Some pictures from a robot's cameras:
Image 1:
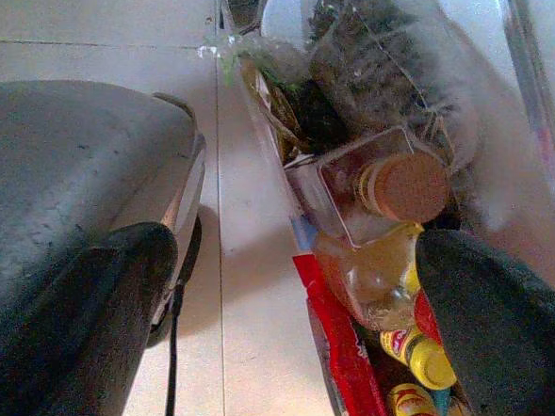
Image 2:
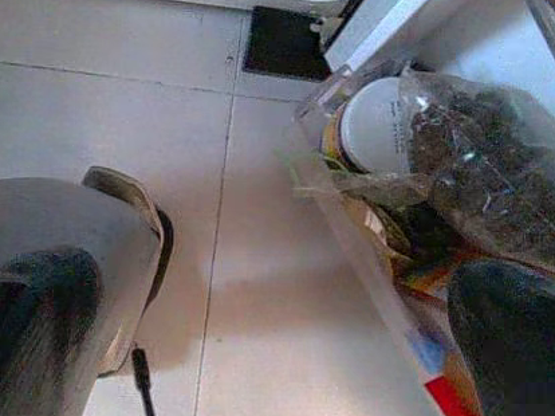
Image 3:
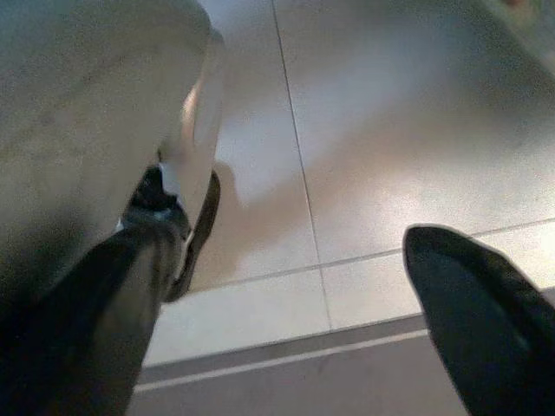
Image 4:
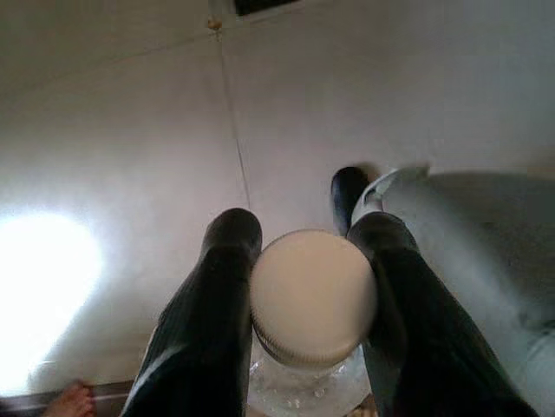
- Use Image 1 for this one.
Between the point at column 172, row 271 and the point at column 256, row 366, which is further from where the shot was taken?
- the point at column 256, row 366
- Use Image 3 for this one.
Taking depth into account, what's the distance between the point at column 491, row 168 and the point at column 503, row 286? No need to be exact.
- around 590 mm
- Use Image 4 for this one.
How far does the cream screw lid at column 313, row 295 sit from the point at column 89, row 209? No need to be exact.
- around 738 mm
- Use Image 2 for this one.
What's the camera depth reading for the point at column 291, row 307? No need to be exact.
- around 623 mm
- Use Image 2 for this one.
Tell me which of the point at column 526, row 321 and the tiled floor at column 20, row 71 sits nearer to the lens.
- the point at column 526, row 321
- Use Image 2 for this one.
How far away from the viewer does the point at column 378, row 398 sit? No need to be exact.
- around 635 mm
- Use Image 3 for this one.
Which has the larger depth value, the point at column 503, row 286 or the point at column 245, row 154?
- the point at column 245, row 154
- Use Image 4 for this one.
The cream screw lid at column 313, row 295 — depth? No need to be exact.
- around 73 mm
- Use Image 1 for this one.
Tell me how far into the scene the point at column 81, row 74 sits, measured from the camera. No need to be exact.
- around 573 mm
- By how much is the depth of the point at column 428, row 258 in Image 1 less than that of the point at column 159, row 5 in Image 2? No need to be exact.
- 489 mm
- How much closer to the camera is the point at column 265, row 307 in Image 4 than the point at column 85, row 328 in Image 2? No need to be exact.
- 21 mm
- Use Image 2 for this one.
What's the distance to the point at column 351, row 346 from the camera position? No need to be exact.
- around 631 mm
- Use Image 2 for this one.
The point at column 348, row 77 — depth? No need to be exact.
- around 420 mm
